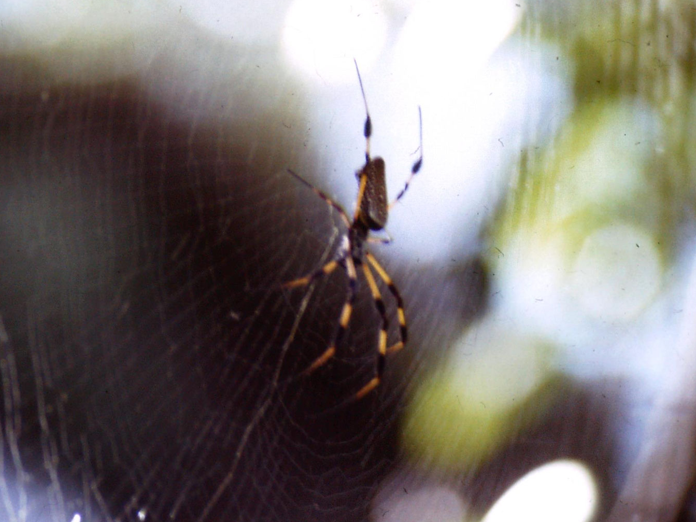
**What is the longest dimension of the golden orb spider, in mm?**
close to 103 mm

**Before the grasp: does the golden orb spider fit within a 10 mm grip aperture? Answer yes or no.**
No

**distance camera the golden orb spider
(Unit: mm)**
Looks like 213 mm.

